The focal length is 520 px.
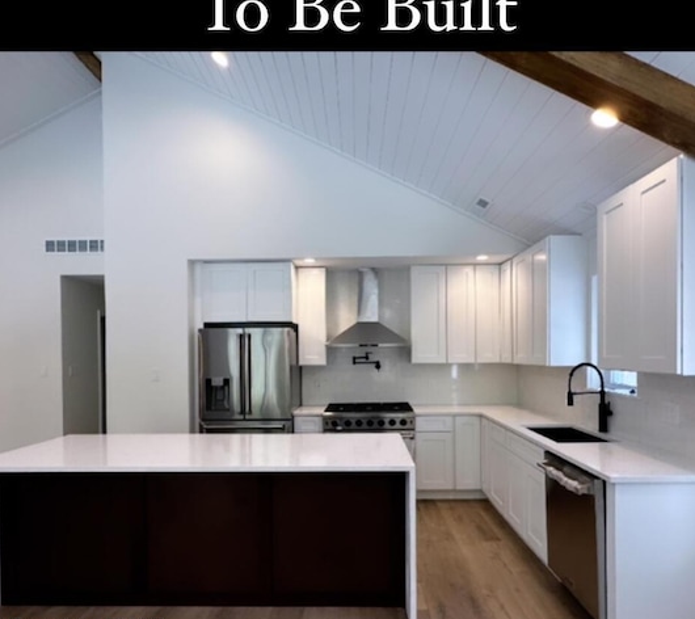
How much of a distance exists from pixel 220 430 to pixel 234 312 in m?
1.06

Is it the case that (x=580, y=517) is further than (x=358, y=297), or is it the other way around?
(x=358, y=297)

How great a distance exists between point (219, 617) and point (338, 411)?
7.24 feet

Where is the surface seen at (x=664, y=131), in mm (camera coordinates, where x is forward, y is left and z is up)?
(2113, -1321, 741)

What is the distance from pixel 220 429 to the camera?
465cm

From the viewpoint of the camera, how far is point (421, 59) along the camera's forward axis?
2832 mm

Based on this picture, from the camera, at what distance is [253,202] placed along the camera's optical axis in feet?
15.5

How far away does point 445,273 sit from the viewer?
5.08 metres

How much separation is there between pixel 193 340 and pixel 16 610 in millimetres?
2323

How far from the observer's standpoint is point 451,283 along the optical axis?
5076mm

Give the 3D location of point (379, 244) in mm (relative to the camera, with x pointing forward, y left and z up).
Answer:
(4710, -294, 595)

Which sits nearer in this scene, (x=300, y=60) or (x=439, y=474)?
(x=300, y=60)

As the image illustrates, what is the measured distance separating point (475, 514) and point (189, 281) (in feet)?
10.7

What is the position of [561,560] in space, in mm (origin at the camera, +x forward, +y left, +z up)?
(2972, -1213, -1416)

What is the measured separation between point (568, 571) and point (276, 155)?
3.87 meters

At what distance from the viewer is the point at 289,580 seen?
3.04 metres

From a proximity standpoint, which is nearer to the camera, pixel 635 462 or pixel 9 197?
pixel 635 462

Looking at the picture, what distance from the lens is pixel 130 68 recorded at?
4.71 meters

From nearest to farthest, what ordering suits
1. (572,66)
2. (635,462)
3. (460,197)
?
(572,66)
(635,462)
(460,197)

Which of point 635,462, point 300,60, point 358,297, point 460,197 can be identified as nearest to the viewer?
point 635,462

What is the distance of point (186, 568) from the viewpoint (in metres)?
3.06

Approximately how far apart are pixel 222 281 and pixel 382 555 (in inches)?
112

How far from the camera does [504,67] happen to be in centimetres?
254
